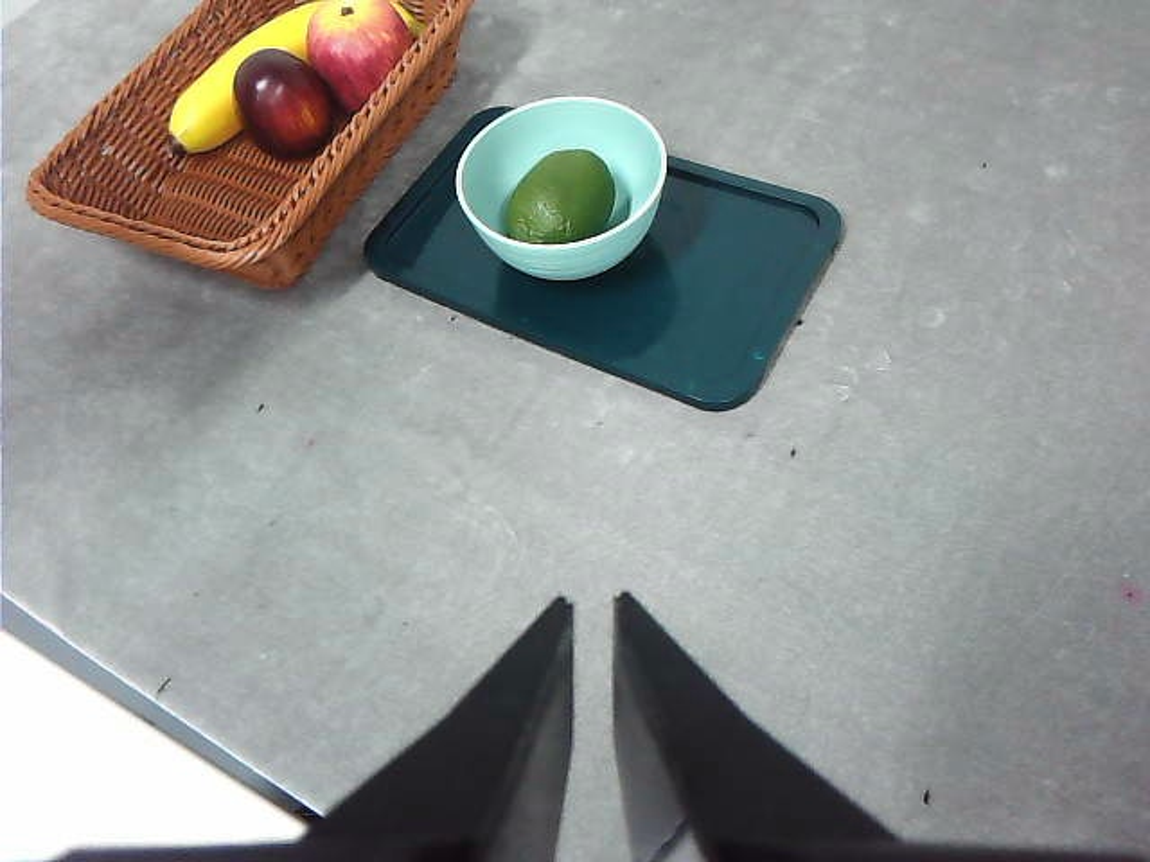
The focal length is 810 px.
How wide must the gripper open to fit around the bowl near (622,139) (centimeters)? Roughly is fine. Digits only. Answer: 12
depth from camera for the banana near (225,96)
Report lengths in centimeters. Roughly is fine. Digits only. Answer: 54
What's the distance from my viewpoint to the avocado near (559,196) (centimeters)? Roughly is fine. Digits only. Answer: 46
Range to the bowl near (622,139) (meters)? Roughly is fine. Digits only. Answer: 0.48
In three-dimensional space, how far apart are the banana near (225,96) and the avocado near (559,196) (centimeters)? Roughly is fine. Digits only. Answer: 26
